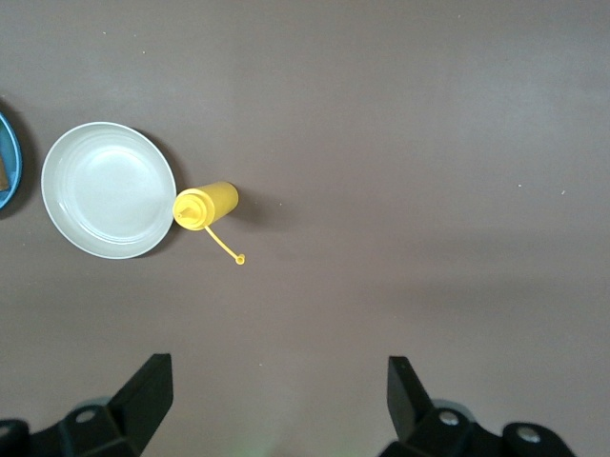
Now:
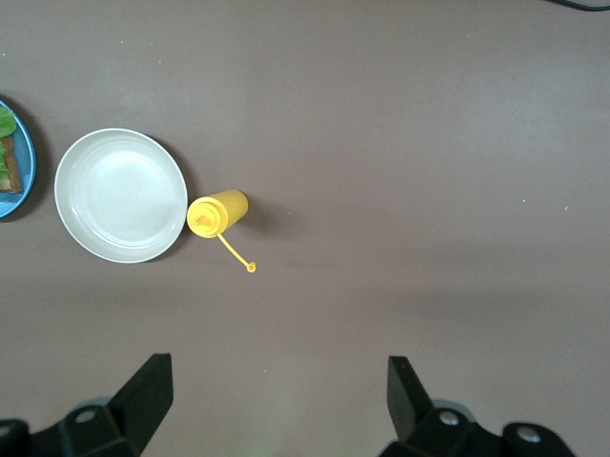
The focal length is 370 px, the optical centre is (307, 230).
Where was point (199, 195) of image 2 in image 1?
[186, 188]
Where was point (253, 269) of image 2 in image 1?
[241, 262]
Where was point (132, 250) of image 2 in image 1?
[123, 246]
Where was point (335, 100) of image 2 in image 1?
[324, 87]
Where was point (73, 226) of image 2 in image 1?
[62, 222]
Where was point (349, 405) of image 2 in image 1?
[346, 397]
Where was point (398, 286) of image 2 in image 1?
[393, 275]
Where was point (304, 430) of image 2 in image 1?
[302, 424]
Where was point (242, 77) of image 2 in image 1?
[228, 66]
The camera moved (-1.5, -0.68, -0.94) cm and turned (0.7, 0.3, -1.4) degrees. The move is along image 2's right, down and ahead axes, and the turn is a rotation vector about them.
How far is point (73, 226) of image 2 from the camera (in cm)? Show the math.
Same point in image 1: (62, 222)
Lens distortion: small
Without the rotation = (62, 222) rotated by (-0.7, -0.3, 1.4) degrees = (59, 220)
Shift in x = 59 - 73 = -14 px
Pixels from centre = 59 - 307 = -248 px
Depth = (focal length × move right - pixels from centre × move ahead) / shift = (370 × (-1.5) - (-248) × (-0.94)) / (-14) = (-555 - 233.12) / (-14) = -788.12 / (-14) = 56.3 cm
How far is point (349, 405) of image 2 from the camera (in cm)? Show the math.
Same point in image 1: (346, 397)
Lens distortion: small
Without the rotation = (346, 397) rotated by (-0.7, -0.3, 1.4) degrees = (340, 403)
Shift in x = 340 - 349 = -9 px, too small to triangulate
Depth ≈ 61.8 cm
